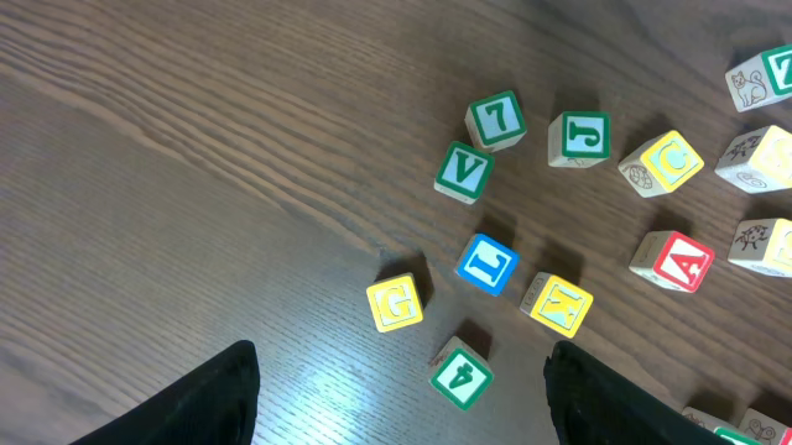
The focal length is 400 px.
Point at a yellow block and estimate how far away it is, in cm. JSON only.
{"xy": [394, 302], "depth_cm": 25.5}
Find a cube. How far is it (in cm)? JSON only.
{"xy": [672, 260], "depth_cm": 24.6}
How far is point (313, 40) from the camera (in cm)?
30.1
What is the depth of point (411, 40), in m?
0.296
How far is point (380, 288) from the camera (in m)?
0.256
